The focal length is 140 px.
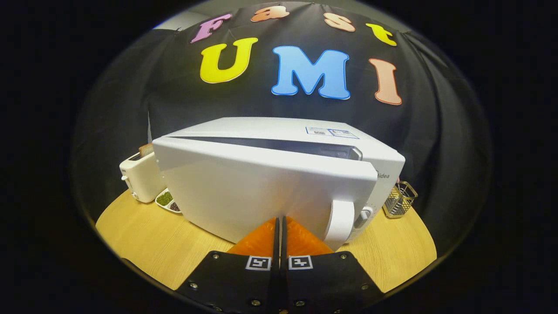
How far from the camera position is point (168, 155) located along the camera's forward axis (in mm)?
160

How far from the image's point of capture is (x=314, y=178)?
112mm

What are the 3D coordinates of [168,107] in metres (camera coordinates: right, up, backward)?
(-0.683, 0.381, -0.577)

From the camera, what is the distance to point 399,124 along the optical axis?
1.620 ft

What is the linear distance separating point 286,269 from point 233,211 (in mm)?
123

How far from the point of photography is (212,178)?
146 mm

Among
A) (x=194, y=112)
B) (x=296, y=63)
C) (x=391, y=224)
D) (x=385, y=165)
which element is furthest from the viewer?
(x=194, y=112)

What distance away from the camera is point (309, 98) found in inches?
21.47

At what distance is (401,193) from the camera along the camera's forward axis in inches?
11.82

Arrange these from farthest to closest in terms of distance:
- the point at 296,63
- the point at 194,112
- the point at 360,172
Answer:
the point at 194,112 > the point at 296,63 > the point at 360,172

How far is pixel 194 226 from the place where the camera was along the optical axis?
0.888ft

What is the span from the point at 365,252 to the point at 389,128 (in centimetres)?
60.7

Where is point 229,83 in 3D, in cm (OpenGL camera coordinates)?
(-24.6, 42.2, -53.8)

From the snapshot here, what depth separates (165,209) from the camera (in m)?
0.302

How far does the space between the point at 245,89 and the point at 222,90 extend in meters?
0.120

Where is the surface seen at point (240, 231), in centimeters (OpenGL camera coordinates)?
(-6.6, -12.4, -19.3)

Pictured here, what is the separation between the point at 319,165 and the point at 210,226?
254 mm

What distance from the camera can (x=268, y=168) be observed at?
0.388ft

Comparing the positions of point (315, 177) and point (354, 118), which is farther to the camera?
point (354, 118)

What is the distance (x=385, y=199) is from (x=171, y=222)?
48.1 centimetres

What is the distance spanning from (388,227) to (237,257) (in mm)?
413

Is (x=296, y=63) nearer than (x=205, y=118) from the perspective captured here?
Yes

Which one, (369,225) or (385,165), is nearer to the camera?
(385,165)
